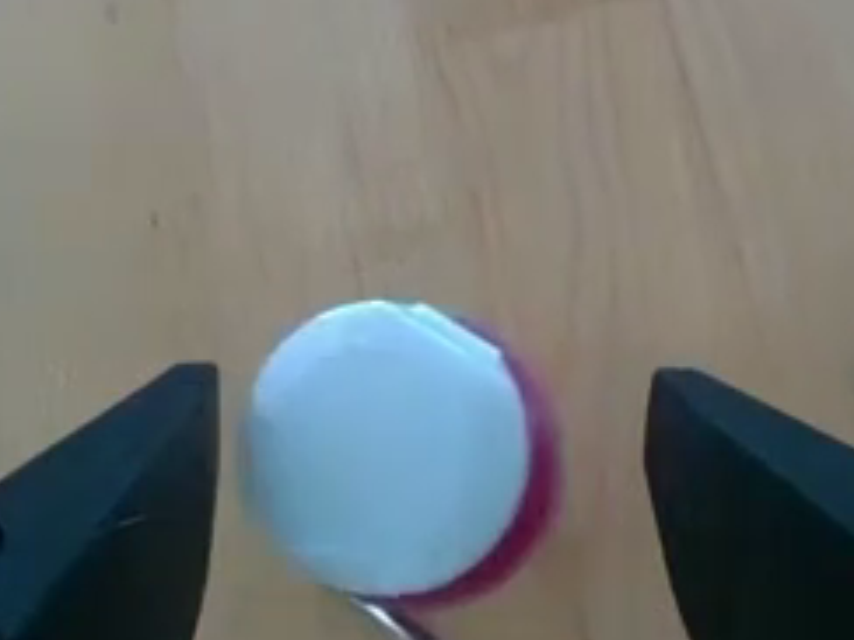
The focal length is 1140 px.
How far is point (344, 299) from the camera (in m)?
0.210
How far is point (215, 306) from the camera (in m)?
0.215
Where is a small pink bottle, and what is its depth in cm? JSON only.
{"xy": [404, 452], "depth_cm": 10.3}
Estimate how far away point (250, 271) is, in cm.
21.5
